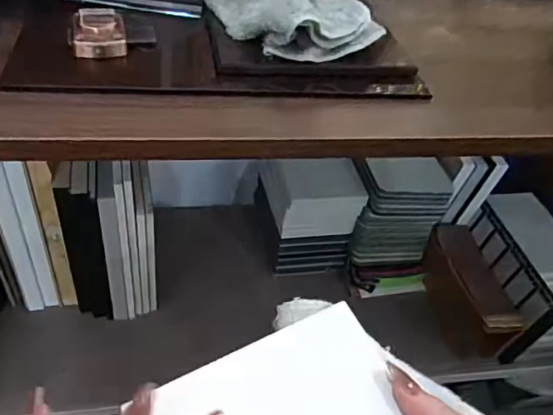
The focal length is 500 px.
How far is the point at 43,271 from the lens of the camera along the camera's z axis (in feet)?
1.850

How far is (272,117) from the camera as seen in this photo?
13.62 inches

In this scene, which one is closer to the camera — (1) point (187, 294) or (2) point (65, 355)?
(2) point (65, 355)

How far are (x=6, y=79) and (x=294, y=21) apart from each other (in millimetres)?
194

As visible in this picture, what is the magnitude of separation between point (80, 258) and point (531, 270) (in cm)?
51.8

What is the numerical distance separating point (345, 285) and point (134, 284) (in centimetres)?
28.4

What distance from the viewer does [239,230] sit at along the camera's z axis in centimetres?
77.1

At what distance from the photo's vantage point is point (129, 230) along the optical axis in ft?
1.678

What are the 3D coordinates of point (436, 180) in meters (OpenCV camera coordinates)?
(0.204, -0.035, 0.663)

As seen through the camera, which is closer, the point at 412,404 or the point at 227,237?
the point at 412,404

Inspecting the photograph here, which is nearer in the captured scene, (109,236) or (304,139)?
(304,139)

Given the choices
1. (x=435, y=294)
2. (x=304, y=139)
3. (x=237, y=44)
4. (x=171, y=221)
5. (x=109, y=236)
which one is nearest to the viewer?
(x=304, y=139)

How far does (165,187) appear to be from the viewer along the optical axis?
0.780 metres

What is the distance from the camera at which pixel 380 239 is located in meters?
0.671

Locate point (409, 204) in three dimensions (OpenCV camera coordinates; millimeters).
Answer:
(168, -4, 655)

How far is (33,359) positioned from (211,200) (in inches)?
13.24

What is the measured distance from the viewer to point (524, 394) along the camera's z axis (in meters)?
0.846

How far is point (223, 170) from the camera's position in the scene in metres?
0.774

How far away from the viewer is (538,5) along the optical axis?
0.530m

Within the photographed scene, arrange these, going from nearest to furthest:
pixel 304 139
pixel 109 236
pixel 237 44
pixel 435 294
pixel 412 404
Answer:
pixel 412 404 < pixel 304 139 < pixel 237 44 < pixel 109 236 < pixel 435 294

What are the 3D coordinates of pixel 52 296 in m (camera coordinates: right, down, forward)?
(-0.275, 0.109, 0.594)

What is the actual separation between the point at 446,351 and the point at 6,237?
533 mm

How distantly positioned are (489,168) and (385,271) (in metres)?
0.182
